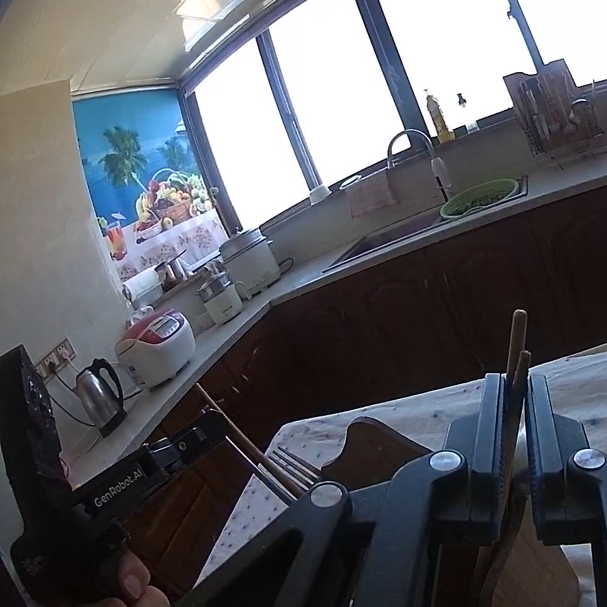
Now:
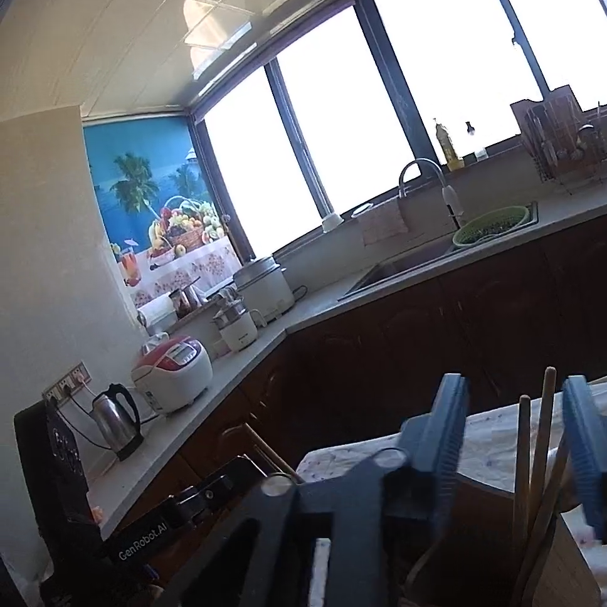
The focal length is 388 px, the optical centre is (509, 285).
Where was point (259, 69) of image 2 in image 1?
[250, 41]
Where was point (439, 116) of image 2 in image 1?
[430, 88]
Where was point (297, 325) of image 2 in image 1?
[281, 297]
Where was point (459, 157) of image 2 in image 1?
[450, 129]
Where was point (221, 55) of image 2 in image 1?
[213, 27]
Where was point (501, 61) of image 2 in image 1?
[496, 35]
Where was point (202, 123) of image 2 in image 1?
[192, 95]
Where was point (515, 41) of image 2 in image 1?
[510, 14]
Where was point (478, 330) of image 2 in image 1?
[463, 303]
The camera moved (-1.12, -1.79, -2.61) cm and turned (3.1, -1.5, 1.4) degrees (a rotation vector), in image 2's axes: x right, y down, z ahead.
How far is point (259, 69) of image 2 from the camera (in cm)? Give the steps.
In image 1: (250, 41)
Lens distortion: too large to triangulate
Depth by eye: about 164.6 cm
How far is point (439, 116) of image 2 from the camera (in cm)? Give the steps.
In image 1: (430, 88)
Lens distortion: too large to triangulate
Depth by eye: about 175.3 cm
